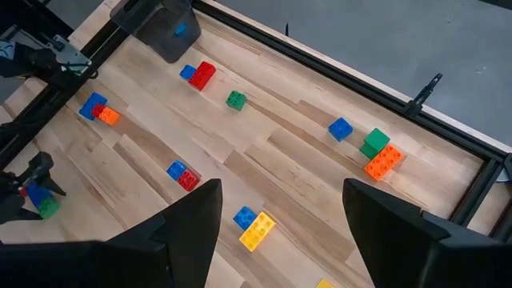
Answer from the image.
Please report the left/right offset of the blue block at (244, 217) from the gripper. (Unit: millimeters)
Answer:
From here, 42 millimeters left.
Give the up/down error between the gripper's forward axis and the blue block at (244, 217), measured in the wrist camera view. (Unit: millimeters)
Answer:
About 233 millimeters down.
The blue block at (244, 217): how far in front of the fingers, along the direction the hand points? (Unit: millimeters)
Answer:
About 302 millimeters, forward only.
